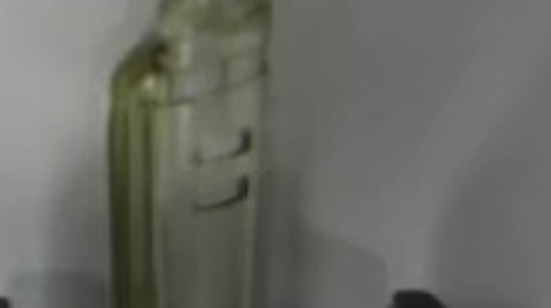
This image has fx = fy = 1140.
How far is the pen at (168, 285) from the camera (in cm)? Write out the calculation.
Real size ≈ 1.5 cm
Opposite edges: (110, 282), (255, 290)
Apparent size = √((255 - 110)² + (290 - 282)²) = 145 px
Distance = focal length · real size / apparent size = 1140 · 1.5 / 145 = 11.8 cm
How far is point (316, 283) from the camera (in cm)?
12.6
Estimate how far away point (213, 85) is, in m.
0.10
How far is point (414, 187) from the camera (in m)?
0.12
